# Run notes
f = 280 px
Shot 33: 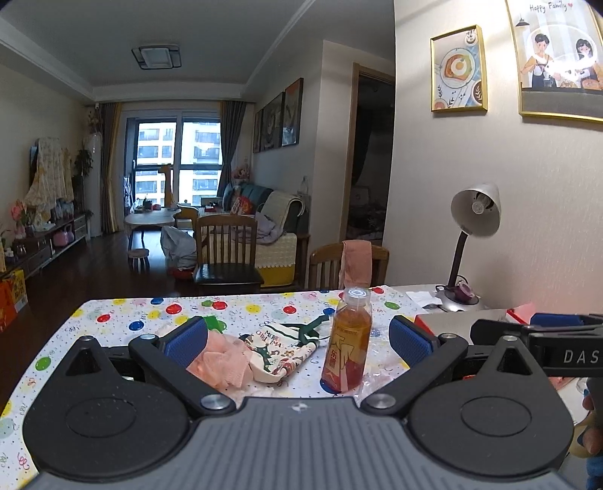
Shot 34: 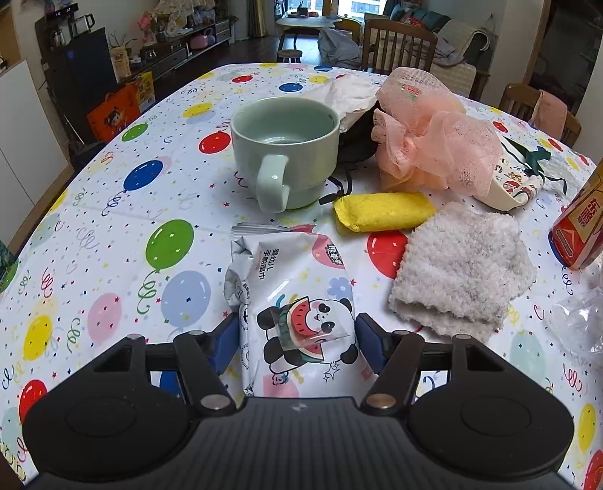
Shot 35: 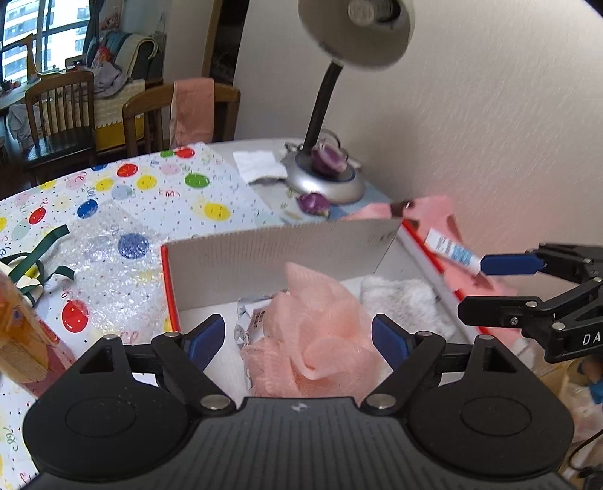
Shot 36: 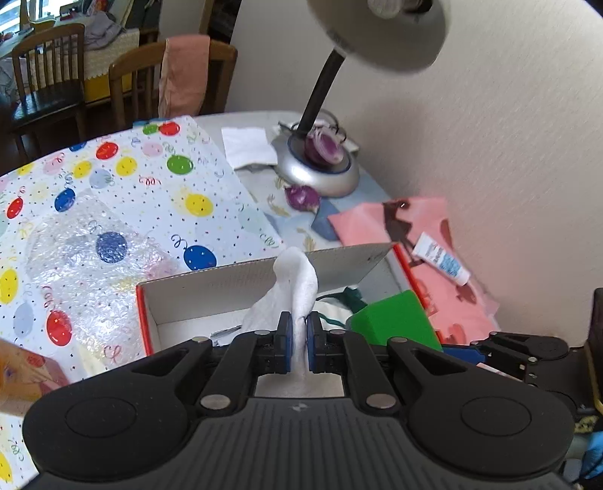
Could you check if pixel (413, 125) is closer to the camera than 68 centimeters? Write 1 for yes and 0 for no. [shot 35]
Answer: 1
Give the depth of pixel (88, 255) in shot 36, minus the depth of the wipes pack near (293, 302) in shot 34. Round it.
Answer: 15 centimeters
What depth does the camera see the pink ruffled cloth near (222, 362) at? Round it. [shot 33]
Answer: 38 centimeters
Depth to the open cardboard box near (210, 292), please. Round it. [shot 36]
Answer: 25 centimeters
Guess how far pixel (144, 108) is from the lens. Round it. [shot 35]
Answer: 72 centimeters
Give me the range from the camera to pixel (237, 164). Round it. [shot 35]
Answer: 52 centimeters
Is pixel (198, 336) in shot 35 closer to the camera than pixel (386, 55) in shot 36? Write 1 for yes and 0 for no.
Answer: 1
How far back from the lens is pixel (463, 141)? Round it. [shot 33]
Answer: 89 centimeters
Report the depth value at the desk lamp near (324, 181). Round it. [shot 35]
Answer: 49 centimeters
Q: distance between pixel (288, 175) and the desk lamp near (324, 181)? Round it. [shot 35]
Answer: 7 centimeters
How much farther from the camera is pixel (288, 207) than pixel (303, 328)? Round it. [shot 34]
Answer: 10 centimeters
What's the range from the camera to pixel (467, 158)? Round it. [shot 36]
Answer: 42 centimeters
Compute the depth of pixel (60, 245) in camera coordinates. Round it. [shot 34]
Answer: 21 centimeters
